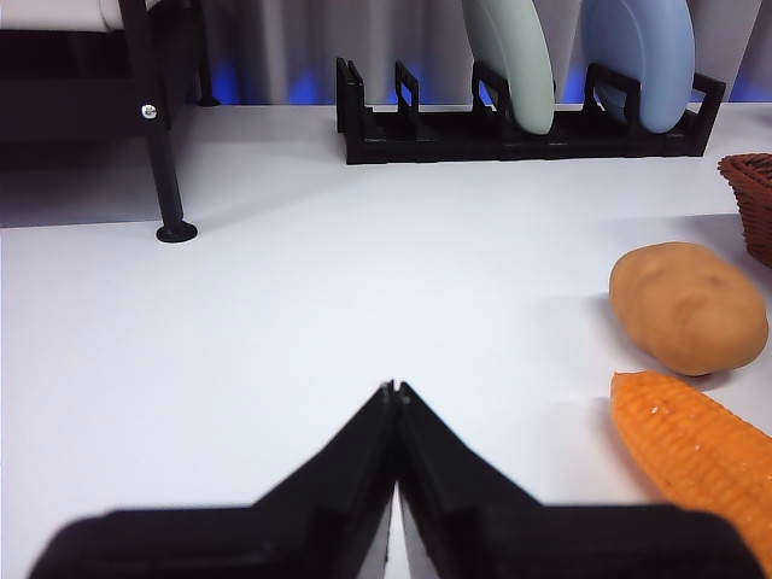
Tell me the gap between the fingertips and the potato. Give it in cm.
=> 19.3 cm
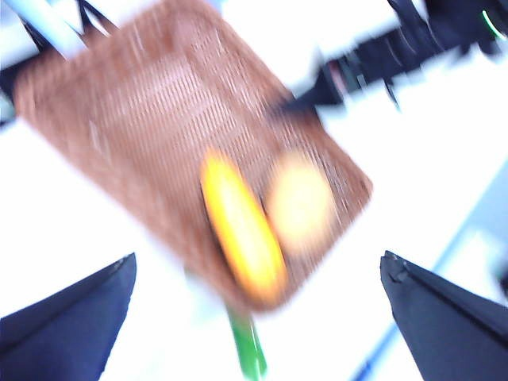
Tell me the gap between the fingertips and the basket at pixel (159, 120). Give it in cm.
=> 29.0 cm
